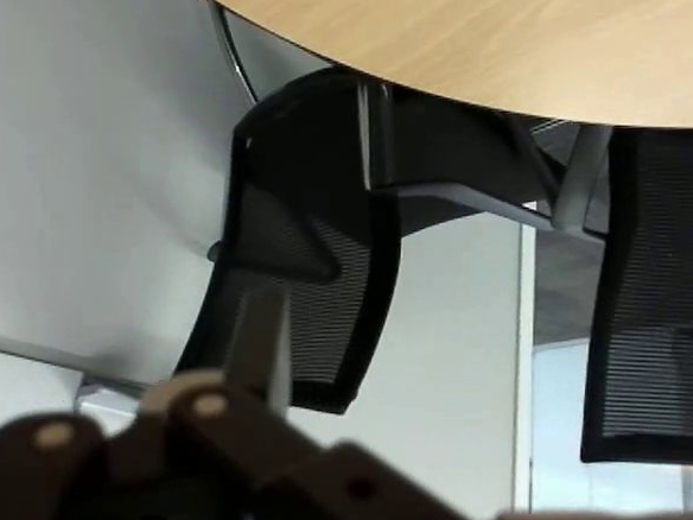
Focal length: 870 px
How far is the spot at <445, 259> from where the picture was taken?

7.1 feet

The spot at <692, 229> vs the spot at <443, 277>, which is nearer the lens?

the spot at <692, 229>

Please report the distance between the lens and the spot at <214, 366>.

4.4 feet

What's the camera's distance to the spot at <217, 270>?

5.0 feet

